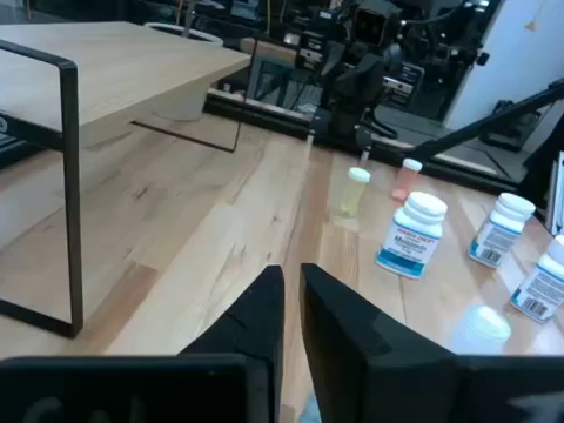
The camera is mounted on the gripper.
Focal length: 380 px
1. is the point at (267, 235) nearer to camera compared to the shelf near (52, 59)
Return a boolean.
false
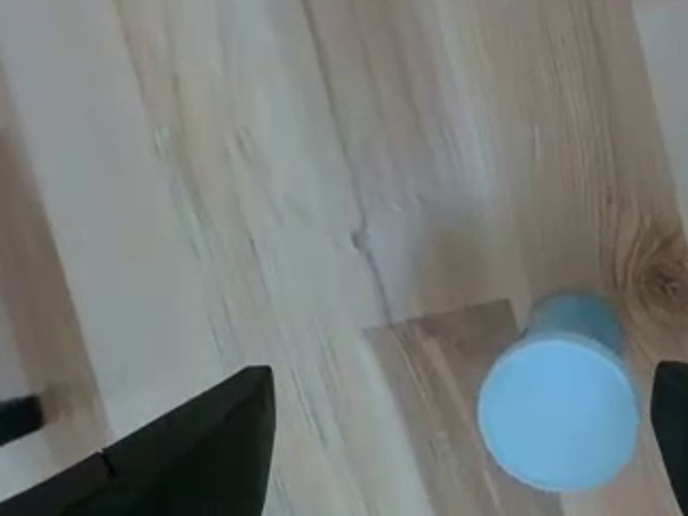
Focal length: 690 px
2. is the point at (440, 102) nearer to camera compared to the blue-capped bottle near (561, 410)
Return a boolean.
false
